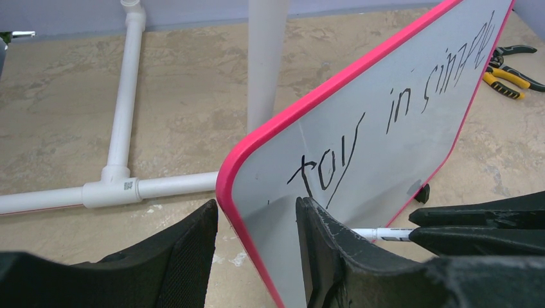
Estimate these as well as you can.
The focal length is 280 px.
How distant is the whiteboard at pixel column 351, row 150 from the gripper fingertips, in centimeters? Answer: 7.5 centimeters
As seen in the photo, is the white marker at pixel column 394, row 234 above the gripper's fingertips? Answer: no
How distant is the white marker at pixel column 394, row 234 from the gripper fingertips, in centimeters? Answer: 11.1 centimeters
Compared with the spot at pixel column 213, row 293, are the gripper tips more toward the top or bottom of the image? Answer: top
